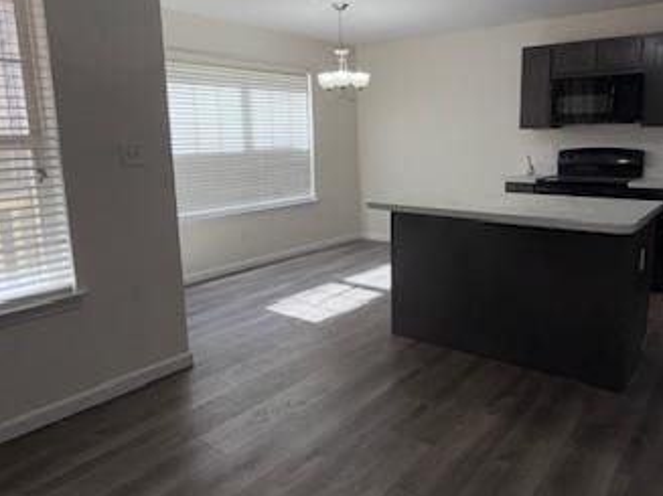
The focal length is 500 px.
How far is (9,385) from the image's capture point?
8.18 feet

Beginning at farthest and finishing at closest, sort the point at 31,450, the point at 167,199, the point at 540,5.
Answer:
1. the point at 540,5
2. the point at 167,199
3. the point at 31,450

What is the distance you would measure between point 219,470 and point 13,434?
1.05 m

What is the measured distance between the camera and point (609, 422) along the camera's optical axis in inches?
89.1

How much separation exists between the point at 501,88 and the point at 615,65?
3.98 ft

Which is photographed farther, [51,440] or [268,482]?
[51,440]

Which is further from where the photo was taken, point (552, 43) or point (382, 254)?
point (382, 254)

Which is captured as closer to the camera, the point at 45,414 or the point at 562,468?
the point at 562,468

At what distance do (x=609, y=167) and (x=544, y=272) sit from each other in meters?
2.44

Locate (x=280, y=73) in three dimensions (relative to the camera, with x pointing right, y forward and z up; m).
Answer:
(-0.49, 5.41, 1.91)

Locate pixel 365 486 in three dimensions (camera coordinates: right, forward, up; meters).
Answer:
(0.16, 1.99, -0.92)

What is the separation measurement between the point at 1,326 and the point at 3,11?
54.6 inches

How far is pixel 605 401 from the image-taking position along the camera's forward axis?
2.43 m

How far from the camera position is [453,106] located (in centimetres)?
549

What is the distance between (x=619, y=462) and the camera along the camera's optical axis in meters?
1.99

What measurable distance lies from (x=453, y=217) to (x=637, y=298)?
1.10m

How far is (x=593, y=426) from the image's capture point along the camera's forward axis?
7.36ft

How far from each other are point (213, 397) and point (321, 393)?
56 cm

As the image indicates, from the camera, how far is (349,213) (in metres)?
6.48

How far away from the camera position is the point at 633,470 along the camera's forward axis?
6.35ft

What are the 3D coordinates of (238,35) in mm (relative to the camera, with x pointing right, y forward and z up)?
(-865, 4952, 2115)

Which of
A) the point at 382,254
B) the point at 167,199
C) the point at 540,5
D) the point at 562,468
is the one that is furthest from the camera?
the point at 382,254

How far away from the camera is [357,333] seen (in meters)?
3.51
